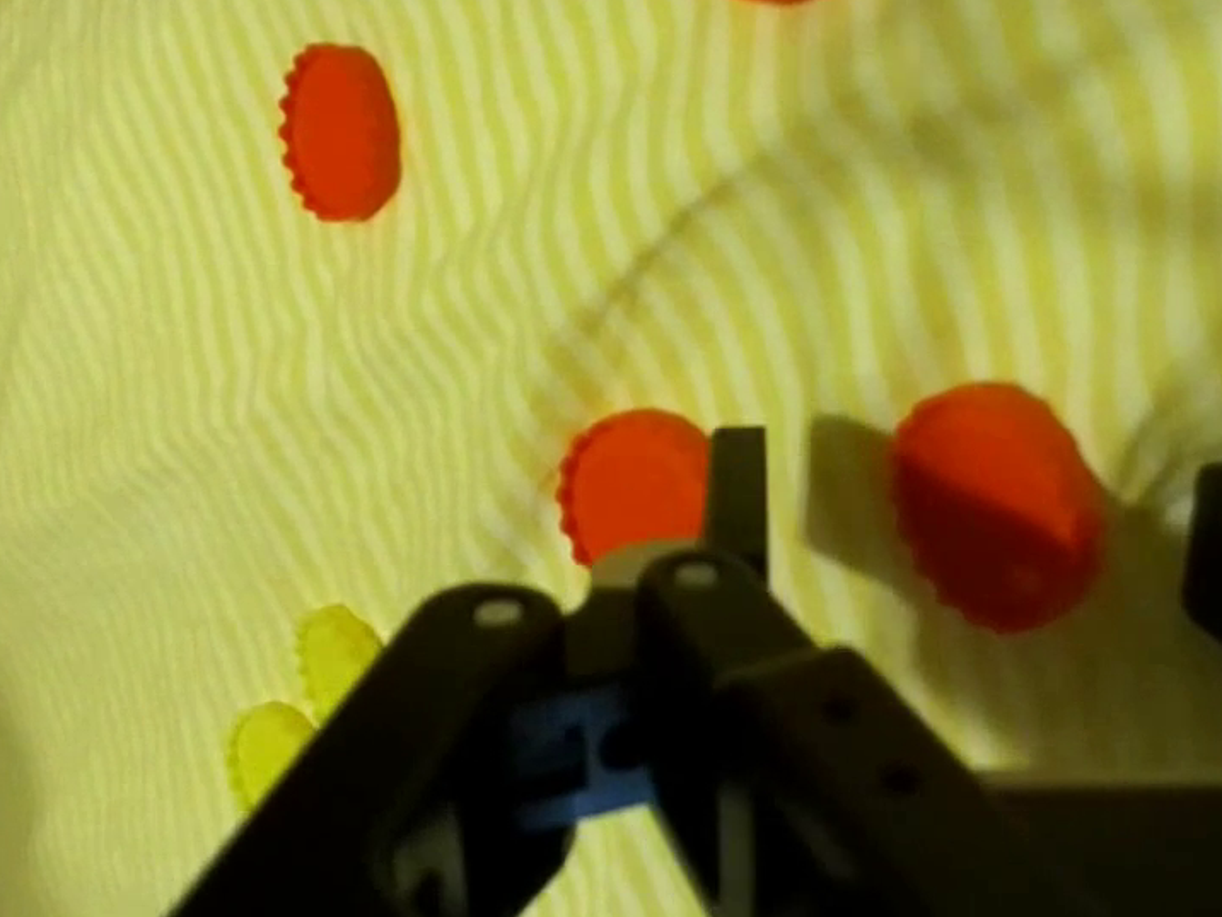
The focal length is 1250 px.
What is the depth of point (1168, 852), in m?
0.089
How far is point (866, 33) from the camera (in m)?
0.161
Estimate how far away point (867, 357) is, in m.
0.168
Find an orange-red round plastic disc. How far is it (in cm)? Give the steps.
Pixel: (342, 116)
Edges: (340, 46), (340, 221)
Apparent size = 221 - 46 = 175 px
True size ~ 3.2 cm
Distance = focal length * true size / apparent size = 1250 * 3.2 / 175 = 22.9 cm
